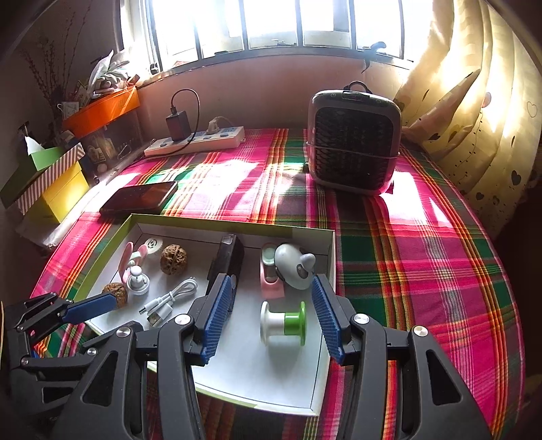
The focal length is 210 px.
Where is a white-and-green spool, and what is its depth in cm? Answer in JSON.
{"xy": [283, 323], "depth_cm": 13.2}
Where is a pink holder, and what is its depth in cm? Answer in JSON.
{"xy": [269, 281], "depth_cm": 16.4}
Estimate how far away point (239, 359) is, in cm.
13.7
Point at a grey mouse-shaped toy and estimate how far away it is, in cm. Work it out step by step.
Location: (295, 267)
Edge pixels: (274, 261), (313, 271)
Size in the image = √((313 − 274)² + (271 − 261)²) = 40 px
True size ≈ 3.4 cm
Depth = focal length × true size ÷ size in the image = 210 × 3.4 ÷ 40 = 17.9 cm
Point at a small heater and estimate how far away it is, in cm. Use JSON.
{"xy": [354, 142], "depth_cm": 21.5}
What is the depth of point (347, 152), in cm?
22.6
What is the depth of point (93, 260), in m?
0.222
